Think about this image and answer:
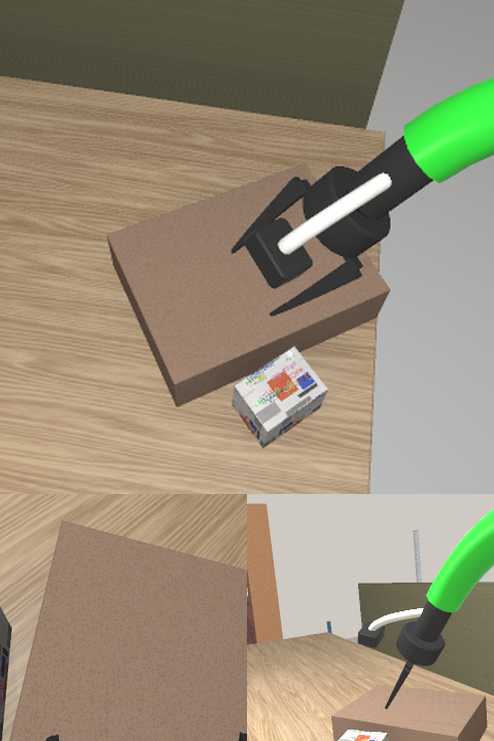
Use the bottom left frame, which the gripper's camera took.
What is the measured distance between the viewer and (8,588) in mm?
215

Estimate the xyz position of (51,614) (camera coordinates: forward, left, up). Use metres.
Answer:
(0.148, 0.038, 0.001)

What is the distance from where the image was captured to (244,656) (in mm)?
170

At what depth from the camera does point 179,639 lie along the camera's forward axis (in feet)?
0.534

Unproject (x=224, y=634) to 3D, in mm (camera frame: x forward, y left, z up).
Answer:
(171, -62, -11)

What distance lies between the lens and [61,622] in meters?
0.149

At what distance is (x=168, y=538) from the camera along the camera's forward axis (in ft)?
0.864

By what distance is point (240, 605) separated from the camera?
0.180 m

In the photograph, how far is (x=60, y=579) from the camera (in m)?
0.155

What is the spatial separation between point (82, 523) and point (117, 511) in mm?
36

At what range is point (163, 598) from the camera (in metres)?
0.167

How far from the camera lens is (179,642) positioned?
0.533 feet

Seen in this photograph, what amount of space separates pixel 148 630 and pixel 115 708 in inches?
1.79

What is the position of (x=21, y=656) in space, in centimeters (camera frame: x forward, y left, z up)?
(20.5, 7.3, -2.8)
